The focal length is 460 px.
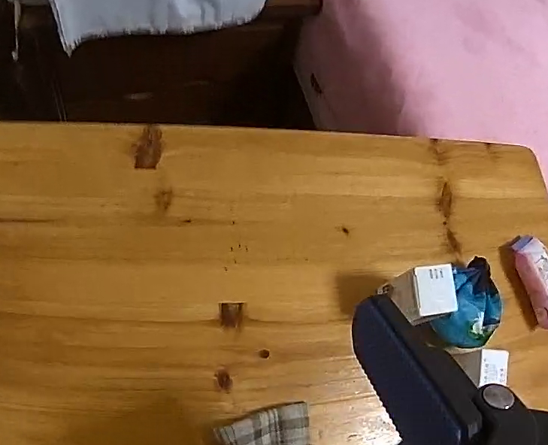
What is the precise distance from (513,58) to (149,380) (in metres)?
0.751

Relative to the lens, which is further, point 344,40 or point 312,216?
point 344,40

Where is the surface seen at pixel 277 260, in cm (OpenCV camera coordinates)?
(0.3, 2.8, 34.8)

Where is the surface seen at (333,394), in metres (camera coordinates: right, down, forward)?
(0.048, 0.125, 0.323)

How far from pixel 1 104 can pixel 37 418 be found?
83.3 centimetres

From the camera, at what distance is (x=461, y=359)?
0.338 m

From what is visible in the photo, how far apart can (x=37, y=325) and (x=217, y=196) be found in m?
0.165

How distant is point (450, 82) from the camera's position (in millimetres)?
621

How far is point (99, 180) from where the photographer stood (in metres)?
0.333

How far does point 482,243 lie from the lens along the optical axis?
40.4 centimetres

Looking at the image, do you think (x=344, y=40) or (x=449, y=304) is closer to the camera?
(x=449, y=304)

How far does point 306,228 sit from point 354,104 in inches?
15.29

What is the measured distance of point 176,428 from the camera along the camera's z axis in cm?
28.7

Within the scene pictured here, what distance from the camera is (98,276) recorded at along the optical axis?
1.011ft

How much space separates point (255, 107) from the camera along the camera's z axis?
956 mm

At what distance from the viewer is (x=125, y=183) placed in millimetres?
337

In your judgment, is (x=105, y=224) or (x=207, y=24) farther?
(x=207, y=24)
